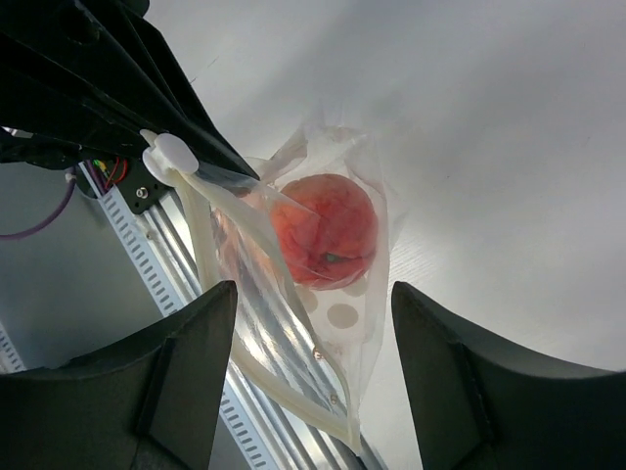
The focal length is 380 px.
The bag at (x=309, y=225) within 40 mm of the fingers' ends? (Y/N)
N
